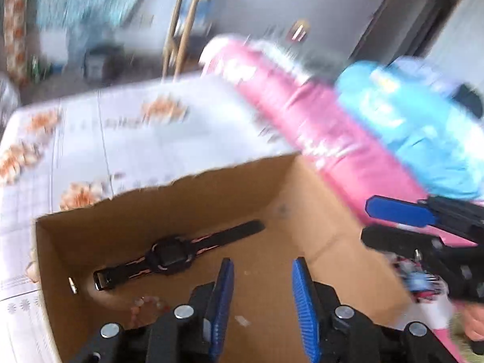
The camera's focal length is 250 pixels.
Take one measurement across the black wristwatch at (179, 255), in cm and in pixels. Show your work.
Real size ≈ 4.4 cm
Edges: (174, 235), (183, 270)
Apparent size = sqrt((183 - 174)^2 + (270 - 235)^2) = 36 px
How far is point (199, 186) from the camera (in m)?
0.253
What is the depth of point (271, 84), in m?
0.587
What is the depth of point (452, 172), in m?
0.537
